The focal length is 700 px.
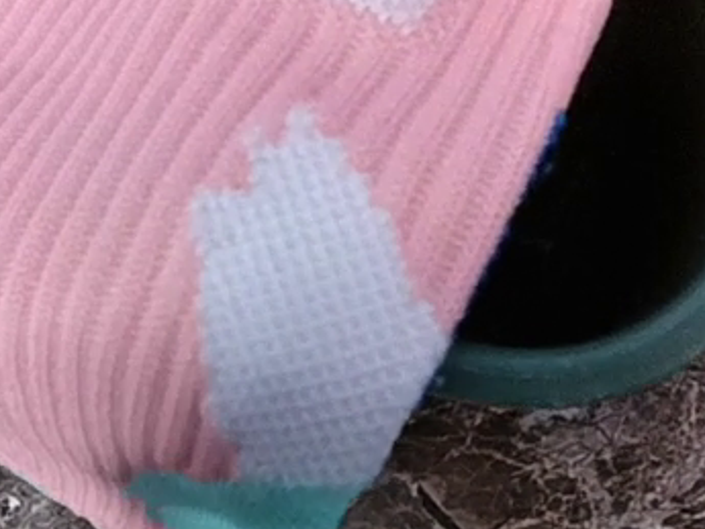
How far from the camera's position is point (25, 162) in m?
0.074

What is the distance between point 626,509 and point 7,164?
0.130 metres

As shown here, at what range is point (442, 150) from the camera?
64mm

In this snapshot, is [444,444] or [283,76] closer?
[283,76]

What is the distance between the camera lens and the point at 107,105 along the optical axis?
0.074 metres

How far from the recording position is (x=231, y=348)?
0.064 meters

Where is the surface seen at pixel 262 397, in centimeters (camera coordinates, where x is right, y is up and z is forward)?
(-0.8, -1.2, 6.4)

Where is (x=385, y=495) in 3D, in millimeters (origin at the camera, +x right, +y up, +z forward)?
(8, -49, 146)

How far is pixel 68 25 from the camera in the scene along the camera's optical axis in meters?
0.080

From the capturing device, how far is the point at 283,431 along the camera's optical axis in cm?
6.4

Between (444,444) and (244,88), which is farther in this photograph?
(444,444)

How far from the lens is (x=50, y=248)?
0.230 ft

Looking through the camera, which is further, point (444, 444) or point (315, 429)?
point (444, 444)

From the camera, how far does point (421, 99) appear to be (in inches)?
2.61

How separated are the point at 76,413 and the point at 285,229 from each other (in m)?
0.033

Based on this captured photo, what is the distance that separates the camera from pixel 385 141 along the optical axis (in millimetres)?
65

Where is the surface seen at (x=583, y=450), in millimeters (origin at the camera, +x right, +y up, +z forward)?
(49, -37, 138)

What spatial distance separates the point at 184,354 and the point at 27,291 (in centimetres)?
2.0
